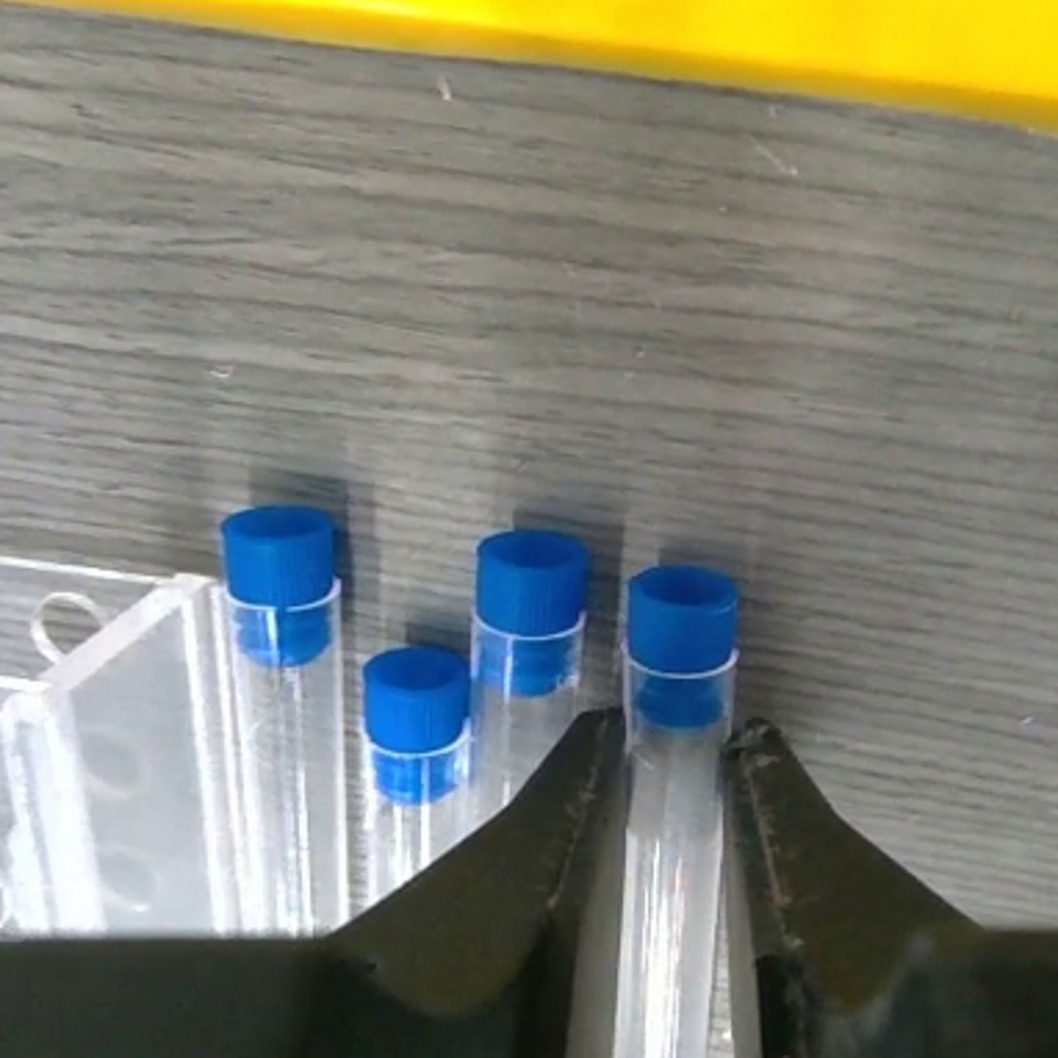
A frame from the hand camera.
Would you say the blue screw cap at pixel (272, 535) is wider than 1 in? no
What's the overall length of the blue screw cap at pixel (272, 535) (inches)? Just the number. 0.7
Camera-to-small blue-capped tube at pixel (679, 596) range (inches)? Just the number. 5.3
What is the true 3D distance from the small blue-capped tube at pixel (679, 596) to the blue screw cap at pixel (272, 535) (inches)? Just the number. 1.9
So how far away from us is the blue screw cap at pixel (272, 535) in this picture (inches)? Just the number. 5.4
